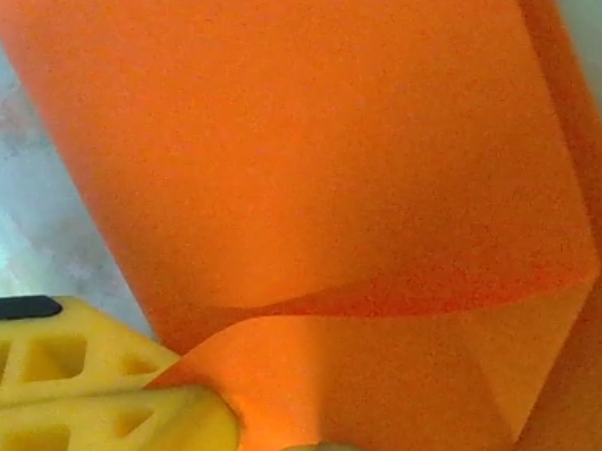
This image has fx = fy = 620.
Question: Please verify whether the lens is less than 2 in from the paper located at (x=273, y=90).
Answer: no

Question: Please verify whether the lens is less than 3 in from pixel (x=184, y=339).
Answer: no

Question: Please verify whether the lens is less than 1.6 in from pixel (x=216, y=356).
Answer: no

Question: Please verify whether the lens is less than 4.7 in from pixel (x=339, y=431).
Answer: yes

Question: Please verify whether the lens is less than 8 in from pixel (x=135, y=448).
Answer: yes

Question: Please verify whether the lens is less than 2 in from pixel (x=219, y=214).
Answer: no

